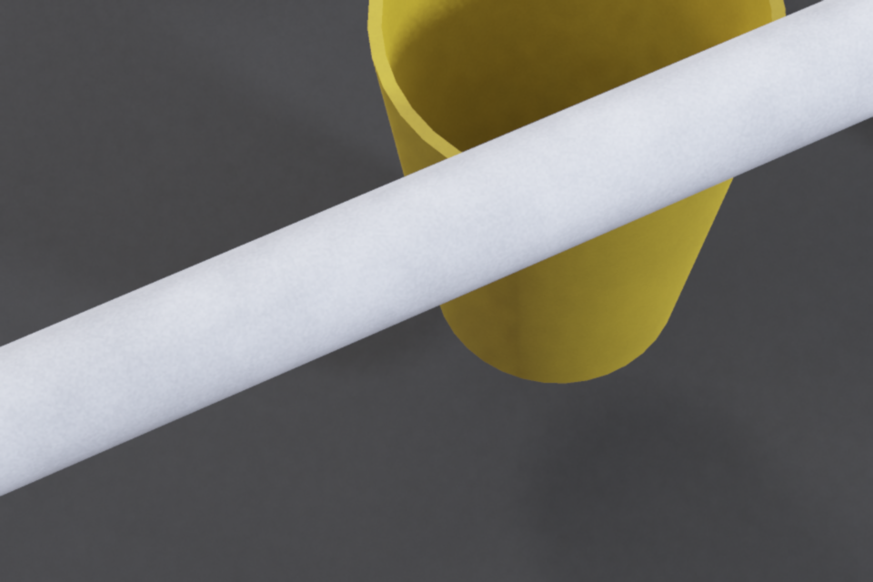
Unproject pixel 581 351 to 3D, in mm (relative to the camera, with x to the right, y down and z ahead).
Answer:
(36, 15, 556)

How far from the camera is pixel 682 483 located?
0.612 m

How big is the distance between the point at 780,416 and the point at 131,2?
233 mm

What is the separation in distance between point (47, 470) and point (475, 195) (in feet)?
0.315

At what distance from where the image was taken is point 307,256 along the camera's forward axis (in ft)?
1.406

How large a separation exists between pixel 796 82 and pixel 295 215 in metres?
0.233

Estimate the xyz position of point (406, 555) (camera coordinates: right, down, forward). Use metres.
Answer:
(-0.008, 0.070, 0.602)

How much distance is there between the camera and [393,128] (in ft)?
1.649

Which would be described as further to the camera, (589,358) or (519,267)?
(589,358)

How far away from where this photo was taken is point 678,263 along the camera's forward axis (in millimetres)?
528

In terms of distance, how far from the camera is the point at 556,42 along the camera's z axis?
0.560 m

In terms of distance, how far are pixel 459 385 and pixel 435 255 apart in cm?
19.6

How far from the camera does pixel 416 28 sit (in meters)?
0.523

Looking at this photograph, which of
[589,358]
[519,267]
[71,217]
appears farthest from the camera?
[71,217]

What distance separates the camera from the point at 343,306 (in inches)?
16.90

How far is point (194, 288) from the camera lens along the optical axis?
426 mm

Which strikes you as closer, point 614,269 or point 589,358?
point 614,269

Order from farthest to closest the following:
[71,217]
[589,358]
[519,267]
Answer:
1. [71,217]
2. [589,358]
3. [519,267]

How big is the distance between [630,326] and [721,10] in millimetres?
81

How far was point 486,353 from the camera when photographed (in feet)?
1.880

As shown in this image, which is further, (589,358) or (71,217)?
(71,217)

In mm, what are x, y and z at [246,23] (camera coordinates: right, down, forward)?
(-57, -81, 684)

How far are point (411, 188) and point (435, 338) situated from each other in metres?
0.199
